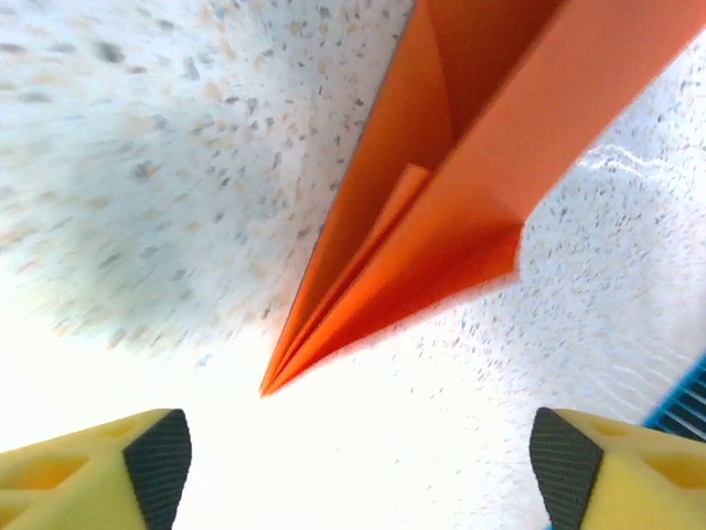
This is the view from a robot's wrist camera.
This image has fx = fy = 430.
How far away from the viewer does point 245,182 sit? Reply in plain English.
Around 11.2 centimetres.
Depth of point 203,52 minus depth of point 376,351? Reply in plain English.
-7.9 centimetres, approximately.
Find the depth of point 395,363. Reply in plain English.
18.2 centimetres, roughly.
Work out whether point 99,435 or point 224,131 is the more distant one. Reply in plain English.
Point 224,131 is the farther one.
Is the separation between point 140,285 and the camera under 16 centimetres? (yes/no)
yes
